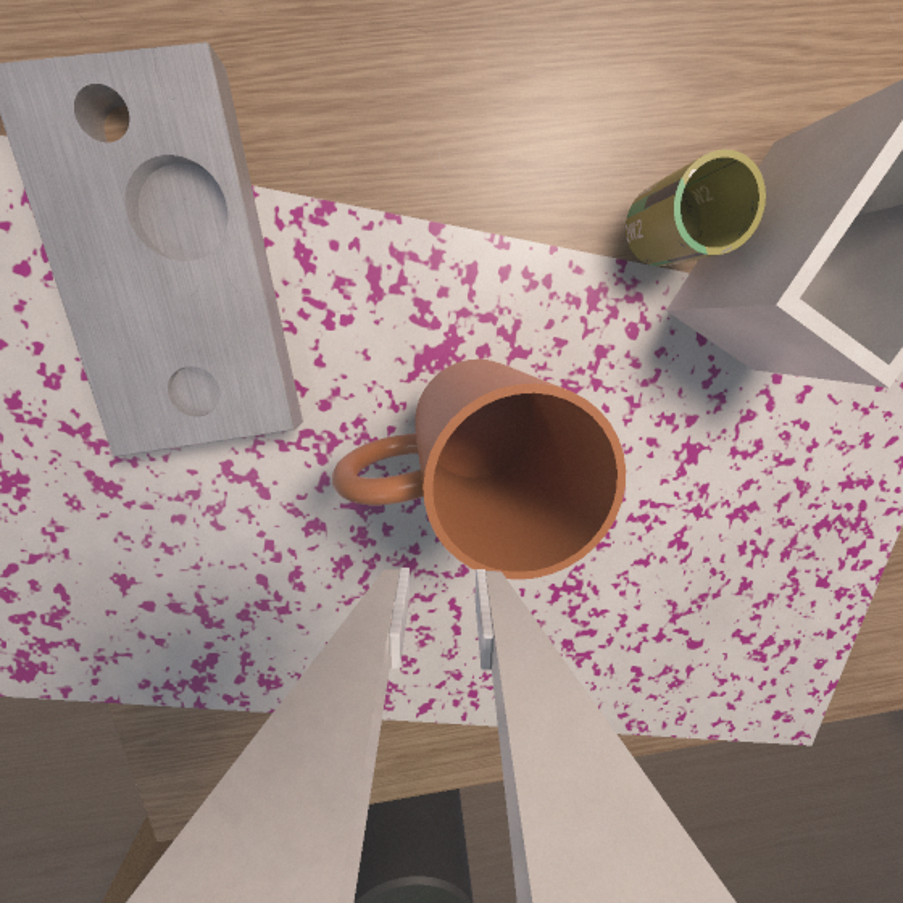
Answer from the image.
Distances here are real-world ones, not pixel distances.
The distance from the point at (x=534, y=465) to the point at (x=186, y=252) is 192 millimetres.
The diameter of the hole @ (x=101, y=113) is 21 millimetres.
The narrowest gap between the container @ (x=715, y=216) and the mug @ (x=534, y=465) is 85 millimetres.
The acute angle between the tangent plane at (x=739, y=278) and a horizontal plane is 90 deg.
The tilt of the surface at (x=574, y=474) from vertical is 0 deg.
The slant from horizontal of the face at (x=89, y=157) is 0 deg.
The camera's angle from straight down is 16 deg.
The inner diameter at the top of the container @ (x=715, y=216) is 35 millimetres.
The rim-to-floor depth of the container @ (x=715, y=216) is 42 millimetres.
